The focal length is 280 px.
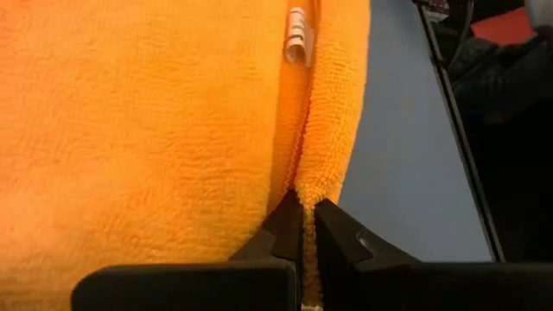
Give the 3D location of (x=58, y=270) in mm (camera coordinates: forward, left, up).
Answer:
(79, 63, -32)

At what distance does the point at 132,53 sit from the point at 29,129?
0.043 meters

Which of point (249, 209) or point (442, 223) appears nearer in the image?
point (249, 209)

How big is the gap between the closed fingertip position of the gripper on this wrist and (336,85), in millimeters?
50

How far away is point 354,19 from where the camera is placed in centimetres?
12.7

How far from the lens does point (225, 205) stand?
0.099 metres

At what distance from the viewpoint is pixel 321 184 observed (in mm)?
100

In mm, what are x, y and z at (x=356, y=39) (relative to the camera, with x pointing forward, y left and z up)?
(124, -34, 53)

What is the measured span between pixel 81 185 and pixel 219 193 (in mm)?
44

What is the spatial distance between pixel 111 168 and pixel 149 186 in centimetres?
1.4

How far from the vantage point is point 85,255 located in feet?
0.270

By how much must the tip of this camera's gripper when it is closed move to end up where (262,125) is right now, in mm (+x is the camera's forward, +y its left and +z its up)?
(2, 17, 32)

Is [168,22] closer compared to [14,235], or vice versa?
[14,235]

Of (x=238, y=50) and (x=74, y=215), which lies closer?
(x=74, y=215)

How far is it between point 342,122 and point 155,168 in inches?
2.80

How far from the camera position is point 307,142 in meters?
0.105

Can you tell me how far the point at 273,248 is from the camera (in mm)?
64

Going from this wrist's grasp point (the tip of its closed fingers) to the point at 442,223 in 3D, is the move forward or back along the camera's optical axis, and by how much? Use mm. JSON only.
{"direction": "forward", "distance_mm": 41}

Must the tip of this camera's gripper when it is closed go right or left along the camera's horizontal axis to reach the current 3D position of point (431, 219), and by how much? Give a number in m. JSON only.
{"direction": "right", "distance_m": 0.071}

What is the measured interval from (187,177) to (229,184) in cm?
1.5

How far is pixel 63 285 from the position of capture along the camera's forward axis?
7.9 centimetres

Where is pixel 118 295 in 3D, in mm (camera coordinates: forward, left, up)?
(36, 21, -18)

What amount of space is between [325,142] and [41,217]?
0.308 ft

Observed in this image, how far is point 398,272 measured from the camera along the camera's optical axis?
4.0 cm

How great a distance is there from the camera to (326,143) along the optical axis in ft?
0.343
